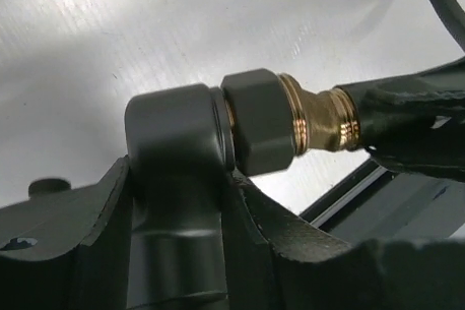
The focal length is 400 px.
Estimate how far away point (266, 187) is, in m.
0.317
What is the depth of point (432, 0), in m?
0.325
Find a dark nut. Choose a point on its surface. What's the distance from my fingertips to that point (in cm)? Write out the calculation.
Where the fingertips would meet: at (179, 168), depth ≈ 14.9 cm
Dark nut: at (255, 95), depth ≈ 11.9 cm
Forward = object depth - fingertip depth = 11.9 - 14.9 = -3.0 cm
Right of the fingertips ≈ 2.3 cm
Down from the fingertips ≈ -2.5 cm
Total distance = √(forward² + right² + down²) = √((-3.0)² + 2.3² + (-2.5)²) = 4.5 cm
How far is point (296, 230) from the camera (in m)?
0.084
